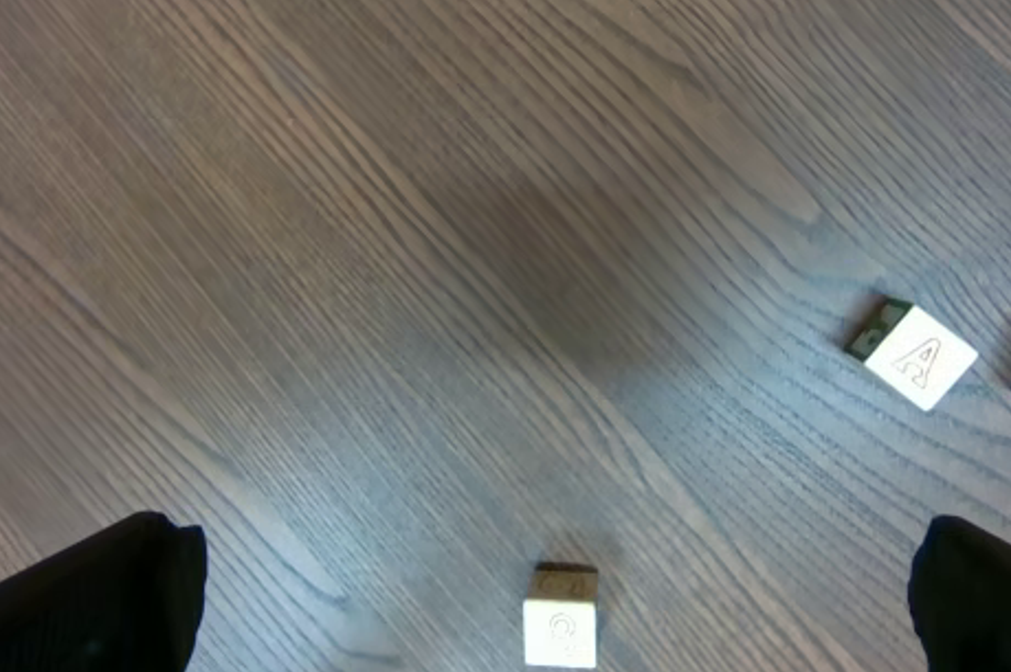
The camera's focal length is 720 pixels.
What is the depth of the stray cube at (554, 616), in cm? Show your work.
Actual size ≈ 3.0 cm
Edges: (523, 616), (594, 618)
Size in the image = √((594 - 523)² + (618 - 616)²) = 71 px
Distance = focal length × actual size / size in the image = 720 × 3.0 / 71 = 30.4 cm
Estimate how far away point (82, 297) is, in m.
0.354
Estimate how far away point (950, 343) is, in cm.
26.6
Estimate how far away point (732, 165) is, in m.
0.301
